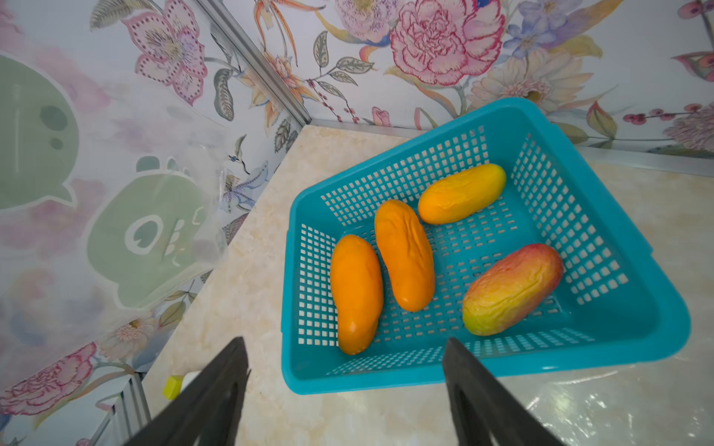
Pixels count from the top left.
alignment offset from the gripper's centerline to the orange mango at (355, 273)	7 mm to the right, 135 mm down
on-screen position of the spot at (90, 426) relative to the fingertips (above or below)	below
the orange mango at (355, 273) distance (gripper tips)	251 mm
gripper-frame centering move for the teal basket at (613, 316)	226 mm to the right, 81 mm down
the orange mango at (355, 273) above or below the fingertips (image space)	above
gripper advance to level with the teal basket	94 mm
